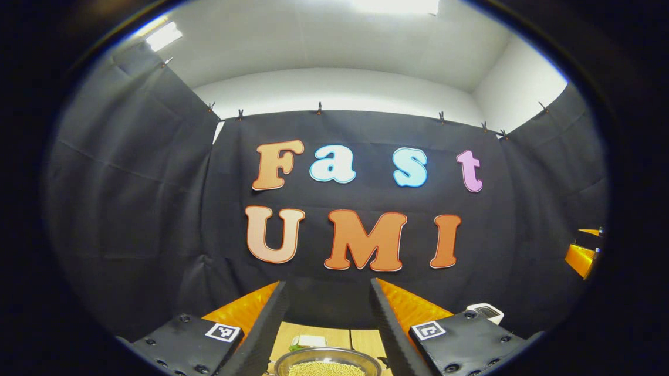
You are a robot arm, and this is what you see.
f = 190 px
**What's the camera depth reading for the spot at (230, 246)?
Options: 789 mm | 1393 mm**
789 mm

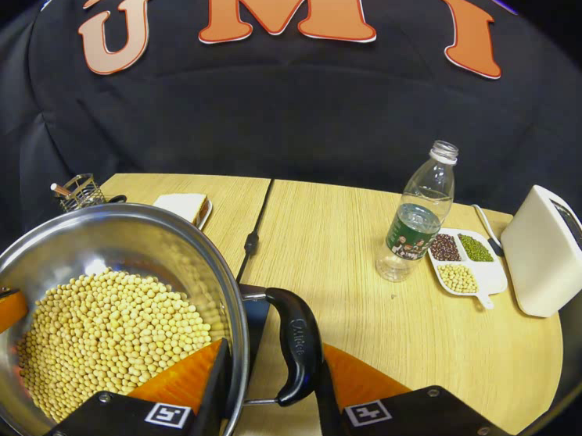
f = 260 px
**What's the camera depth reading for the spot at (217, 162)?
Options: 2910 mm | 309 mm | 652 mm | 1378 mm**
652 mm

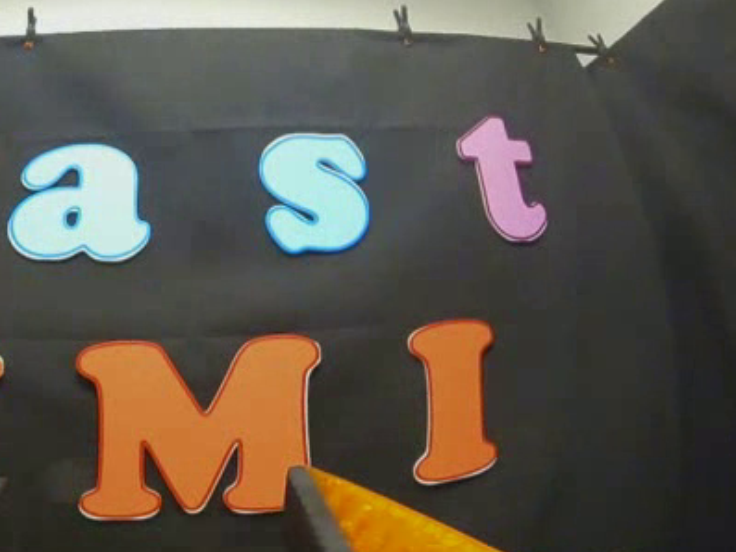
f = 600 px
**What's the camera depth reading for the spot at (475, 82)?
Options: 1170 mm | 2324 mm**
1170 mm

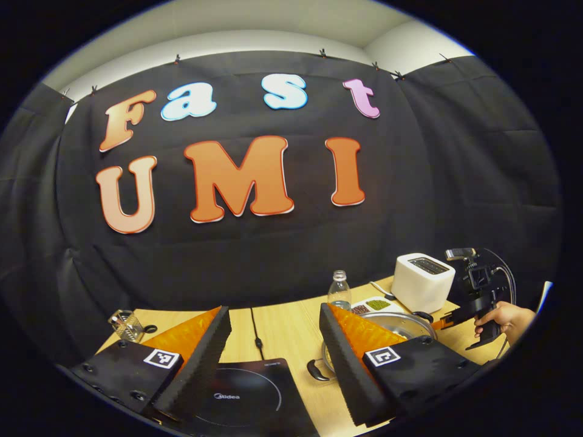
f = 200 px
**What's the camera depth reading for the spot at (351, 267)?
Options: 5958 mm | 702 mm | 1432 mm | 2921 mm**
702 mm

